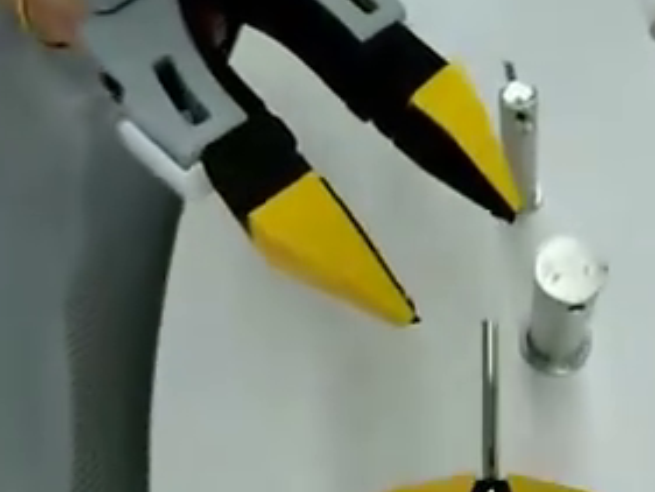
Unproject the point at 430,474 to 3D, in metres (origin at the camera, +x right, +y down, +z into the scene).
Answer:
(0.033, 0.081, 0.160)

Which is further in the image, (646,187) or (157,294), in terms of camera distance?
(157,294)

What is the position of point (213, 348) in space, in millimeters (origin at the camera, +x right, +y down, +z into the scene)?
(-53, 45, 217)

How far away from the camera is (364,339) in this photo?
0.194 m

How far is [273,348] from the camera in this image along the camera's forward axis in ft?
0.676

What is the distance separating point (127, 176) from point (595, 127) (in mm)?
272

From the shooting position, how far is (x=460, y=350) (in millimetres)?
178

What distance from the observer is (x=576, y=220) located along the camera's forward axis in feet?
0.612

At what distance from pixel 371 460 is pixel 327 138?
0.160m

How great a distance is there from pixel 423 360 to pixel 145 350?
162mm

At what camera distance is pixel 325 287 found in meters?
0.127

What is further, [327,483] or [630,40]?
[630,40]

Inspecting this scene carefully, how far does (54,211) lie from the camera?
260 mm

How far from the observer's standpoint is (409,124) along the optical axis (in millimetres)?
141

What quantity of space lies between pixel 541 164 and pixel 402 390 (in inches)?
4.66

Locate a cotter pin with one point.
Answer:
(488, 395)

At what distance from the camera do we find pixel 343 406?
183 mm

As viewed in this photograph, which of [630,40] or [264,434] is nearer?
[264,434]
